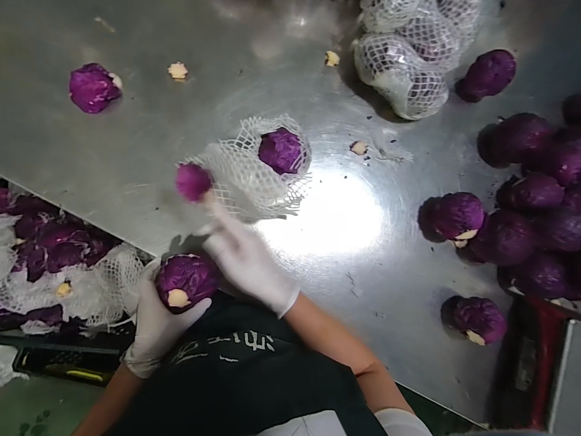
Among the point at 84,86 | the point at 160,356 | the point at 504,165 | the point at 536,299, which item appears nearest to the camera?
the point at 160,356

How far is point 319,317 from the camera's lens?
35.9 centimetres

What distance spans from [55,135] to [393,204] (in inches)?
24.68

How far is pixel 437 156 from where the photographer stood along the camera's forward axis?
55.8 centimetres

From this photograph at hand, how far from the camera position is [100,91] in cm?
43.6

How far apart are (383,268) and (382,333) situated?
13.6 cm

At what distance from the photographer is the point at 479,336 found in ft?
1.608

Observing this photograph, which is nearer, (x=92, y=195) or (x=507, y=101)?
(x=92, y=195)

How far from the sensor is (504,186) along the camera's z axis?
1.898 feet

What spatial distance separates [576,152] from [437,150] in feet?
0.859

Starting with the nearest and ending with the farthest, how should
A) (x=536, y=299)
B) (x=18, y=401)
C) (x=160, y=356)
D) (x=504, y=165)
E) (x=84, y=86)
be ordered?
(x=160, y=356), (x=84, y=86), (x=536, y=299), (x=504, y=165), (x=18, y=401)

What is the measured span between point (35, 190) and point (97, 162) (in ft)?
0.330

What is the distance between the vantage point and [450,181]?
0.570 metres

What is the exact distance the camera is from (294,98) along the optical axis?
51.1cm

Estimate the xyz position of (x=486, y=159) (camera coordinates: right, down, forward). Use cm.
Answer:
(45.2, -13.5, 59.9)

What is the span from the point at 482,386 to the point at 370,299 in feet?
1.048

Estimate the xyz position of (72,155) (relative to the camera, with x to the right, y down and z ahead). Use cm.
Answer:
(-36.5, -10.5, 43.5)

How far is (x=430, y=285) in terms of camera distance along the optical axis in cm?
55.2

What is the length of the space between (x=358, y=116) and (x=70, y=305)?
30.62 inches

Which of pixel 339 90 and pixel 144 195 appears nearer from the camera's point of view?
pixel 144 195

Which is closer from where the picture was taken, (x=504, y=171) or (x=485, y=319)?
(x=485, y=319)

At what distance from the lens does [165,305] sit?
1.222 feet

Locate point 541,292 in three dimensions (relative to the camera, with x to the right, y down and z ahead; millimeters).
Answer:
(515, 153, 534)
